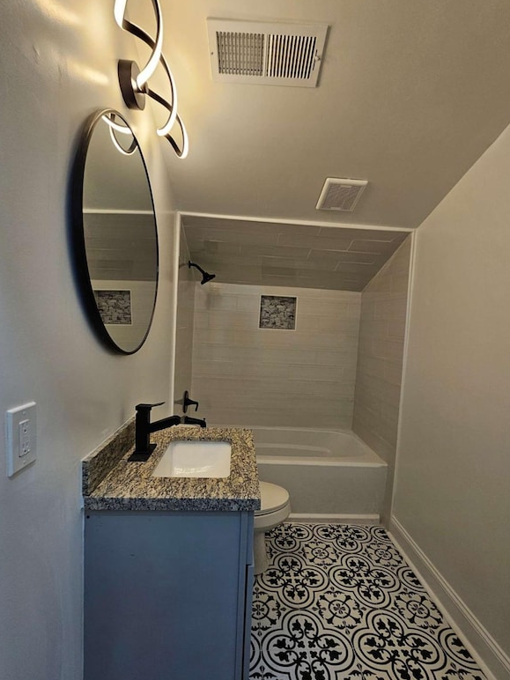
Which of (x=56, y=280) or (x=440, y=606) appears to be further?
(x=440, y=606)

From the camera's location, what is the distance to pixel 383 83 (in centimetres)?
129

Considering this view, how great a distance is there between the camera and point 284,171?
1.76 meters

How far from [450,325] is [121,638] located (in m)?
1.90

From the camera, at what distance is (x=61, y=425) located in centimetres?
75

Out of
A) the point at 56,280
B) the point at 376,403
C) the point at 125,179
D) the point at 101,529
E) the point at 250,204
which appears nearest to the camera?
the point at 56,280

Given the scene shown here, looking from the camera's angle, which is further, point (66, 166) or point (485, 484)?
point (485, 484)

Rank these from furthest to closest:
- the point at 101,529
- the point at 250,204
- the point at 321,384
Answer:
the point at 321,384
the point at 250,204
the point at 101,529

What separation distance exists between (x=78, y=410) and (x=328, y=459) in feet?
6.32

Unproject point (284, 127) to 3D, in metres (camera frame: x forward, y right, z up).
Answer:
(1.50, 0.14, 0.99)

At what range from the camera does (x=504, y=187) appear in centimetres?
140

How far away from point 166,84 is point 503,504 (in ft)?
7.35

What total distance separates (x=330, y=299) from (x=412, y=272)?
1008mm

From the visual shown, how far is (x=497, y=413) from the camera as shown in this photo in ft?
4.37

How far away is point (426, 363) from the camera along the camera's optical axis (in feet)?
6.25

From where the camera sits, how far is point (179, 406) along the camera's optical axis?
7.75 ft

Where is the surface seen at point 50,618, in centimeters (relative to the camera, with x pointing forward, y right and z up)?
(72, -48, -66)

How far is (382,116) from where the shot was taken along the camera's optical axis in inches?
55.9

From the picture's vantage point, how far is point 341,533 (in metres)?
2.15

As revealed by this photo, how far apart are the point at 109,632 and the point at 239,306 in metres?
2.52

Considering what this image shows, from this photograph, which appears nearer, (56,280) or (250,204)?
(56,280)

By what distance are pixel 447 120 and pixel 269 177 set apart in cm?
86

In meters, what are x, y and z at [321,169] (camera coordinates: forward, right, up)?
(1.72, 0.36, 0.91)
